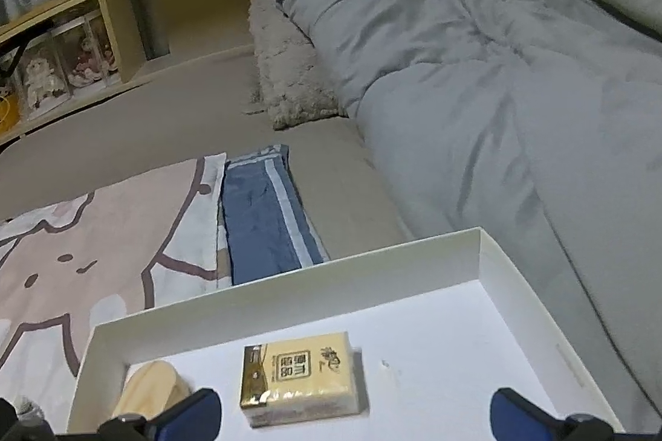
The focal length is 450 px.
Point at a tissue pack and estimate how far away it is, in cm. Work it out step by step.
Position in the image: (305, 380)
Opposite edges: (294, 338), (306, 421)
Span in the image = √((306 - 294)² + (421 - 338)²) = 84 px
Real span ≈ 5.6 cm
Distance from the camera = focal length · real span / span in the image = 450 · 5.6 / 84 = 30.0 cm
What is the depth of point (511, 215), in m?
0.32
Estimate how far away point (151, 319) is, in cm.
31.6
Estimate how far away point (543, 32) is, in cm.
39.9
